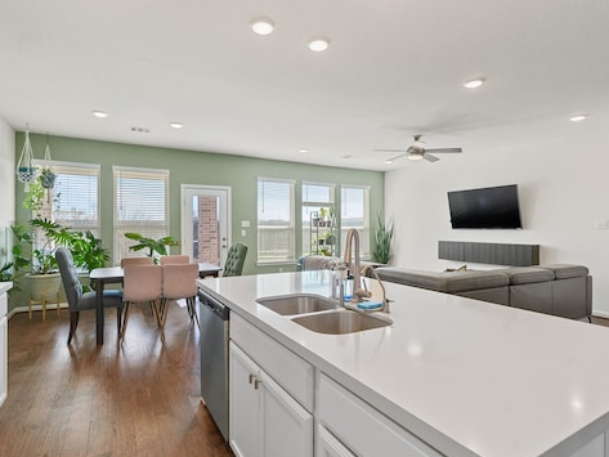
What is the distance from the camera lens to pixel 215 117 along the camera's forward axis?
427 centimetres

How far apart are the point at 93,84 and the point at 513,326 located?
3.70 meters

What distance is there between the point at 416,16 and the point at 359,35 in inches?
15.0

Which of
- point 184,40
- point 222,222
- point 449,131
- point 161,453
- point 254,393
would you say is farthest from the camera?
point 222,222

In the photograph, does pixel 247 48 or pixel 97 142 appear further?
pixel 97 142

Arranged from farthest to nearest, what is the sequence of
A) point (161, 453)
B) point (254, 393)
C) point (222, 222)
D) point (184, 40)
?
1. point (222, 222)
2. point (184, 40)
3. point (161, 453)
4. point (254, 393)

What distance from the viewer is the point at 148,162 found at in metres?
5.74

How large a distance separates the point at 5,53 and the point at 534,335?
376cm

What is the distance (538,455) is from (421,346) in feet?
1.71

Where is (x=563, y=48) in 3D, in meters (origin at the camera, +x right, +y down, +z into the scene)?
(1.86, -1.30, 2.60)

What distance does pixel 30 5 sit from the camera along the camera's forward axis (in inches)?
82.4

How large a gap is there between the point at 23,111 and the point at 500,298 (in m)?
5.44

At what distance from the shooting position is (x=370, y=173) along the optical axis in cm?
823

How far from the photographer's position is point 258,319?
1491 mm

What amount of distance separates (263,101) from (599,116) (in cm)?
392

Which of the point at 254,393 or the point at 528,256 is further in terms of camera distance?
the point at 528,256

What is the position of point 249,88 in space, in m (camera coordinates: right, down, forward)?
(-0.52, -1.30, 3.34)

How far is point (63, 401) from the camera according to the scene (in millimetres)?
2546

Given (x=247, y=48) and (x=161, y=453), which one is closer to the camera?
(x=161, y=453)

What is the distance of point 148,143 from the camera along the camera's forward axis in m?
5.57

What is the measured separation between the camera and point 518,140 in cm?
548

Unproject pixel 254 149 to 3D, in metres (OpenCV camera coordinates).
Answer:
(-0.85, -1.32, 6.05)

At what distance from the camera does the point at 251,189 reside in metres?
6.69
